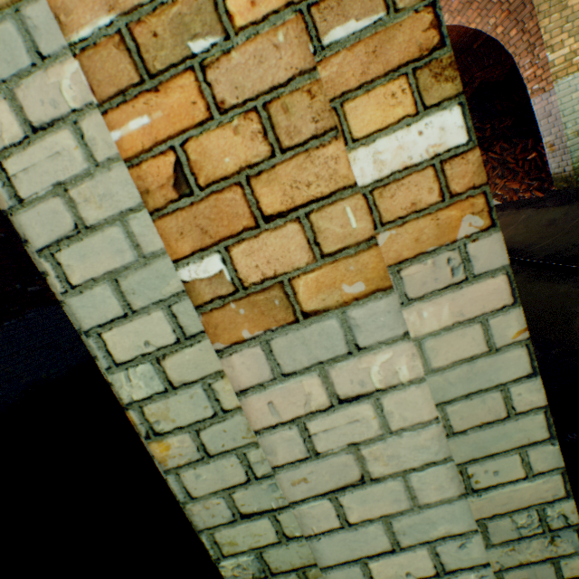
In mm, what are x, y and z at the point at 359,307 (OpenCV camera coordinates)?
(127, 32, 526)

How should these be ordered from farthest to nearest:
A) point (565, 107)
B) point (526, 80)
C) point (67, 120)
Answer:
point (526, 80) > point (565, 107) > point (67, 120)

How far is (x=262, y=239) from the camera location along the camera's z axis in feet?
1.68

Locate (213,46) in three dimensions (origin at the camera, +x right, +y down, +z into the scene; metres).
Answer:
(-0.12, -0.38, 0.45)

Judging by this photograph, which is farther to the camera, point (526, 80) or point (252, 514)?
point (526, 80)

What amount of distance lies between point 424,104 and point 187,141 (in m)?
0.48

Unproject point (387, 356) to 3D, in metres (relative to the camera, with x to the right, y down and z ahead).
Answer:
(0.18, 0.13, 0.54)

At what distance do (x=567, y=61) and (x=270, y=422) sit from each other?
6.70 meters

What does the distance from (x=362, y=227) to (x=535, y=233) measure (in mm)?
6026

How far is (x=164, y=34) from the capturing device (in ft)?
1.49

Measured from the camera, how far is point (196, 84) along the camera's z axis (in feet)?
1.53

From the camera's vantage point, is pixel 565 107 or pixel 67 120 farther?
pixel 565 107

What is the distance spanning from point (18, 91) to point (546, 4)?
657cm

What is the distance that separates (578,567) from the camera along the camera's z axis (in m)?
0.80

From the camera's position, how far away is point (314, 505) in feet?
2.03

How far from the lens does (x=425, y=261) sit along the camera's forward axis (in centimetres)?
66

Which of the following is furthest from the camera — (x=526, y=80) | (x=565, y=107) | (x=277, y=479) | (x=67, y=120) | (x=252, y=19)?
(x=526, y=80)

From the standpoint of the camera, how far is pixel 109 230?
0.56 m

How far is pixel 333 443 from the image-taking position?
59cm

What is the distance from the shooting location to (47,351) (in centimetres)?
543

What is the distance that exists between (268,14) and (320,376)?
1.99 feet

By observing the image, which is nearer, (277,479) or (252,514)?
(277,479)

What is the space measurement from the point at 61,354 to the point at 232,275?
6864 mm
